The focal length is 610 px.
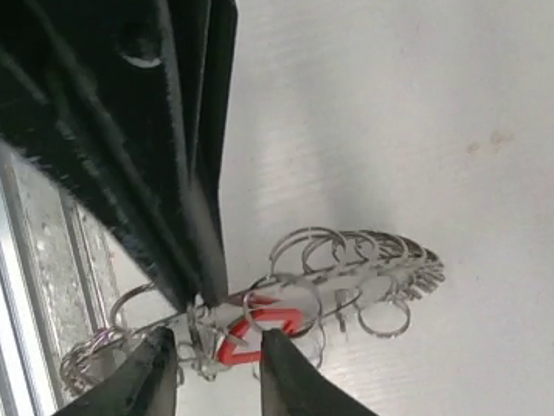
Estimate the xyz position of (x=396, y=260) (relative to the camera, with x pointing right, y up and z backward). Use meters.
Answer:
(0.057, -0.026, -0.297)

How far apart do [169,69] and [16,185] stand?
24.2 cm

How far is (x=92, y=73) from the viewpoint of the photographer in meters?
0.102

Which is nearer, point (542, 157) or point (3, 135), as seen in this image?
point (3, 135)

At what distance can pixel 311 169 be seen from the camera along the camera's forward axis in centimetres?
30.8

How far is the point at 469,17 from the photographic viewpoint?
308mm

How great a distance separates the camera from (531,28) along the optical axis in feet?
1.006

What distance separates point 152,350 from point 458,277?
0.216m

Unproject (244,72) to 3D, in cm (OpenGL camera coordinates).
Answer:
(-1.7, 6.7, -31.1)

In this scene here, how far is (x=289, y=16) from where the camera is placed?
1.020 feet

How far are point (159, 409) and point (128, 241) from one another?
0.149 feet

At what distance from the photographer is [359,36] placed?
309 mm

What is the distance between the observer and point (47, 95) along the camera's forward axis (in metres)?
0.104

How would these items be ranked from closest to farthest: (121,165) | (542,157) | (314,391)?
(314,391), (121,165), (542,157)

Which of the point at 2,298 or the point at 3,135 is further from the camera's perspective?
the point at 2,298

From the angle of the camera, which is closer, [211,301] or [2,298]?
[211,301]

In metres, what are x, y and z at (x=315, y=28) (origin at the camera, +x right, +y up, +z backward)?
(0.018, 0.088, -0.310)

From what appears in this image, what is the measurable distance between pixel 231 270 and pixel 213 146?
155mm

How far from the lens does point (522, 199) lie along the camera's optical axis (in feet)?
0.997

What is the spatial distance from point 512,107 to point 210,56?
199mm

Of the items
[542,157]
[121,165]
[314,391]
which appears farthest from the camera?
[542,157]

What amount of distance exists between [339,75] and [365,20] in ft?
0.095

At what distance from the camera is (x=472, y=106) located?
30.6cm
